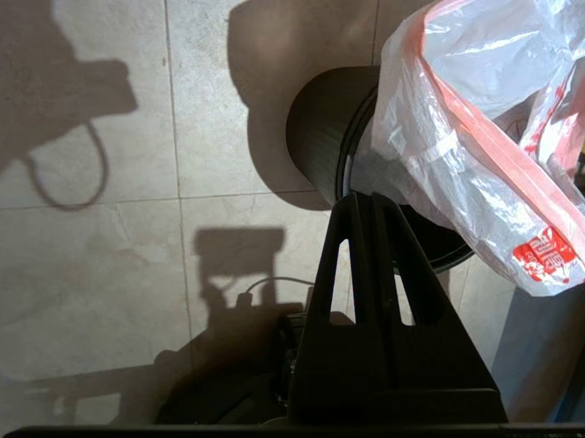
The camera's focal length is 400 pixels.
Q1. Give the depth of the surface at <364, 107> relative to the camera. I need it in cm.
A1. 36.0 centimeters

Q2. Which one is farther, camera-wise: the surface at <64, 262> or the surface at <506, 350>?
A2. The surface at <506, 350>

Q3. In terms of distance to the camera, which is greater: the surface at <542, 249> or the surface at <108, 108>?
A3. The surface at <108, 108>

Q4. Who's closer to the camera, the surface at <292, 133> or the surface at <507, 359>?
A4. The surface at <292, 133>

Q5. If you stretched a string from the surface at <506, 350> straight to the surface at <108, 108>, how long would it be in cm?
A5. 109.6 centimeters

